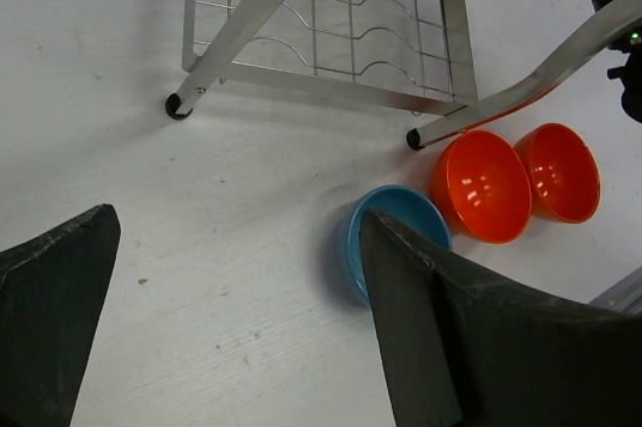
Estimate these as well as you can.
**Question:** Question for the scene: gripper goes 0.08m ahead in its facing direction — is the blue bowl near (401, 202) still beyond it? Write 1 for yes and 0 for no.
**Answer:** 1

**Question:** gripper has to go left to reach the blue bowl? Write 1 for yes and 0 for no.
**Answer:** 0

